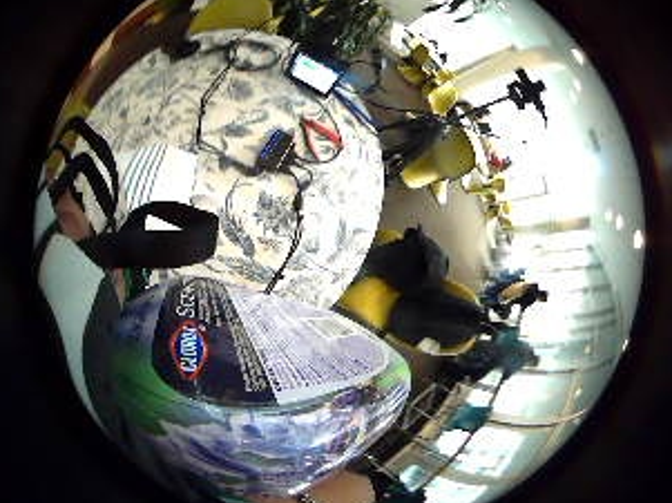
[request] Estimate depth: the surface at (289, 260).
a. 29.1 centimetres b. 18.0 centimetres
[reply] a
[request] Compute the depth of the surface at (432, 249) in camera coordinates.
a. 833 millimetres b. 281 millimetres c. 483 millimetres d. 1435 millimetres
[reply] a
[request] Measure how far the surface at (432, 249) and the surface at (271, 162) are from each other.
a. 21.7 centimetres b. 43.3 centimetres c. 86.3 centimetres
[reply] c
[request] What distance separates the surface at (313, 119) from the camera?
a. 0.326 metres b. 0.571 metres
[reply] a
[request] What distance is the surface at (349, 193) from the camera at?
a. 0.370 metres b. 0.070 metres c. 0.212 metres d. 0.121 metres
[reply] a
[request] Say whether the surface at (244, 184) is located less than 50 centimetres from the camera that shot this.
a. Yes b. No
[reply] a
